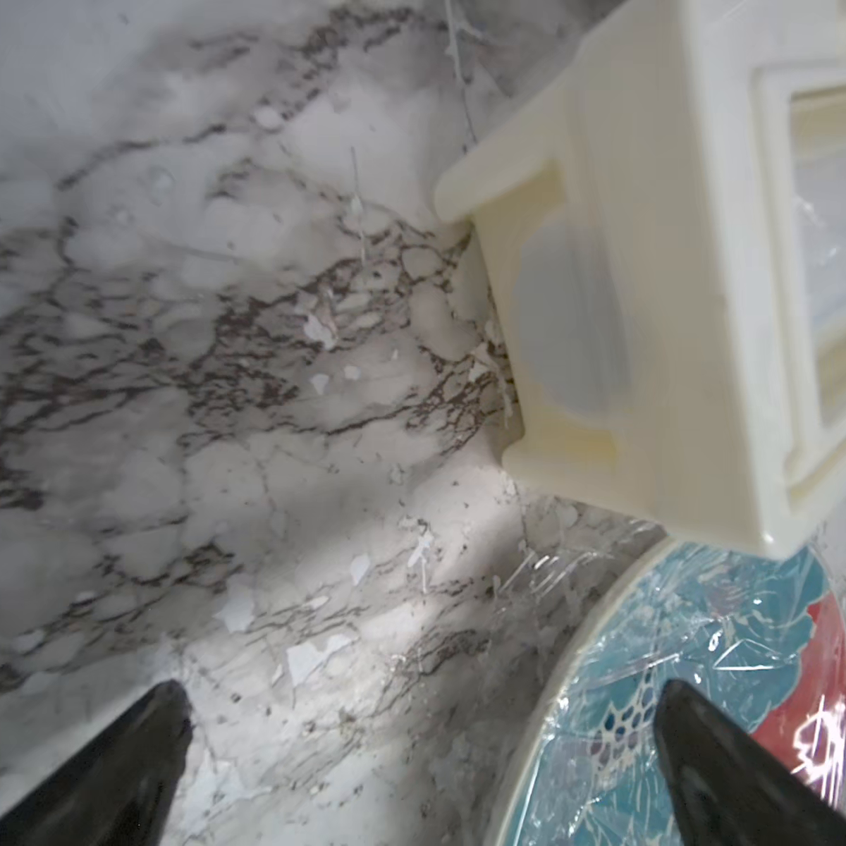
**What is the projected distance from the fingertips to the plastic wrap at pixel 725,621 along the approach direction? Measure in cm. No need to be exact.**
7 cm

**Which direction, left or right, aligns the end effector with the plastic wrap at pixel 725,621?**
right

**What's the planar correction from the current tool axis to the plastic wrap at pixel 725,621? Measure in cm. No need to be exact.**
right by 12 cm, then down by 6 cm

